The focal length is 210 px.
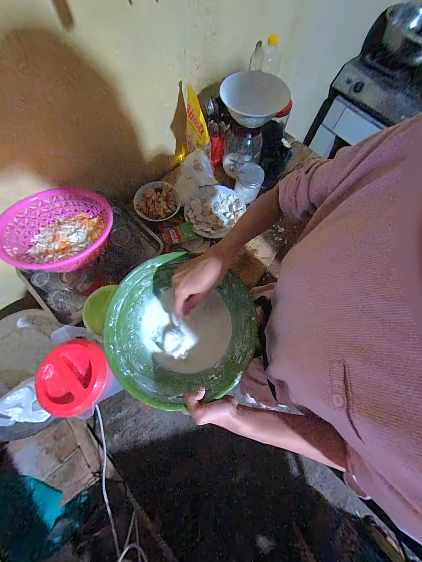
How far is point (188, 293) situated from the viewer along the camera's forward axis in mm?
325

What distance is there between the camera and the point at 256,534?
1015mm

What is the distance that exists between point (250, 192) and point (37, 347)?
869 mm

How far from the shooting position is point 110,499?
0.965 metres

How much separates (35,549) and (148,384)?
1110 millimetres

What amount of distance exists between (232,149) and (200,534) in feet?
5.703

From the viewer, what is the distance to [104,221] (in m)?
0.597

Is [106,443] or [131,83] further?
[106,443]

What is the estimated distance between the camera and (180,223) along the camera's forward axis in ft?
2.282

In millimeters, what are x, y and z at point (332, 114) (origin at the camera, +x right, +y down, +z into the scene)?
(835, -1146, 1422)

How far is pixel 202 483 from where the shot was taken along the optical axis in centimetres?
118.1

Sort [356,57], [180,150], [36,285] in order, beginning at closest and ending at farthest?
[36,285]
[180,150]
[356,57]

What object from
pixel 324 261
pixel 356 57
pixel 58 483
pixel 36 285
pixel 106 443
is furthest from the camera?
pixel 356 57

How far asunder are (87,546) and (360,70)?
112.12 inches

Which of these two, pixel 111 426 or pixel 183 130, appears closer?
pixel 183 130

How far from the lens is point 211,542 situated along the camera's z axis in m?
0.973

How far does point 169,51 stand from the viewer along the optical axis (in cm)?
59.8

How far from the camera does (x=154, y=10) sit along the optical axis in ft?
1.574

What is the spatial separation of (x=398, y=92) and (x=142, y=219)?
1.885 metres

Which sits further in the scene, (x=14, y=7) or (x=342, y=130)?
(x=342, y=130)

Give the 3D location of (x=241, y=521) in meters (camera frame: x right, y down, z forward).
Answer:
(0.154, 1.231, 1.059)

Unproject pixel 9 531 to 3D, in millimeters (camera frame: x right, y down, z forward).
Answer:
(-768, 954, 789)

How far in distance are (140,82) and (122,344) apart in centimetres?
77.2
